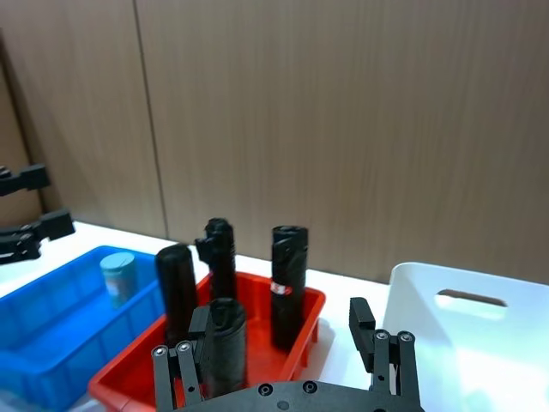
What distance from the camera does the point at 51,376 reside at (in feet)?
1.131

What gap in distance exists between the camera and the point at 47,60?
71.0cm

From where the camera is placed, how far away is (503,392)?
1.264 ft

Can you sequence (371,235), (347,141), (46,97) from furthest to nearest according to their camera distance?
(46,97), (371,235), (347,141)

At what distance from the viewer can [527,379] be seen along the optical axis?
0.397 meters

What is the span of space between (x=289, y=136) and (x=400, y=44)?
21.2 centimetres

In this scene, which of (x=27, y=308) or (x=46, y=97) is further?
(x=46, y=97)

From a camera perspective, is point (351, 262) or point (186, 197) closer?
point (351, 262)

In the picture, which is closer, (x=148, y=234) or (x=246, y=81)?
(x=246, y=81)

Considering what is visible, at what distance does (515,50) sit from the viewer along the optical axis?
42.0 centimetres

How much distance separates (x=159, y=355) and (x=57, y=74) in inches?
31.27

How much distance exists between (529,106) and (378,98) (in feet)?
0.625

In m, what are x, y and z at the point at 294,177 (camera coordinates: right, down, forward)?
(0.038, -0.052, 0.595)

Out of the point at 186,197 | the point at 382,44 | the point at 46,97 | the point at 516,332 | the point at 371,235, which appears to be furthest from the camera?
the point at 46,97

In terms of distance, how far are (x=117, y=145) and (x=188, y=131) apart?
0.187 metres

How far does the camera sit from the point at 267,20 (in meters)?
0.522

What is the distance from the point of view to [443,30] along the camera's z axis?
441 millimetres

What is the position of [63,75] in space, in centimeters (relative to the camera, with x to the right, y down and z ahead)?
(-44.3, -27.7, 70.9)

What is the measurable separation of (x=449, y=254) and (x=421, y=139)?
192 millimetres

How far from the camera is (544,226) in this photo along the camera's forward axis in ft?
1.555

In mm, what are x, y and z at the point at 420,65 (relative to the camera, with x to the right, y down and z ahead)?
(205, -196, 465)

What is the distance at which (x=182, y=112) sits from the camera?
0.638m

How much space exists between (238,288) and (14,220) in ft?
2.182
